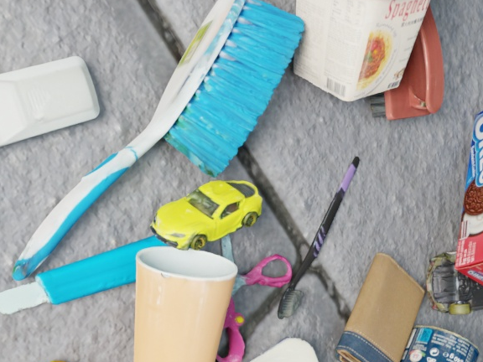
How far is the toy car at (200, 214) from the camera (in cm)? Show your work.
Opposite edges: (157, 236), (257, 190)
Actual size ≈ 9.1 cm
Size in the image = √((257 − 157)² + (236 − 190)²) = 110 px
Focal length ≈ 770 px
Depth = focal length × actual size / size in the image = 770 × 9.1 / 110 = 63.7 cm
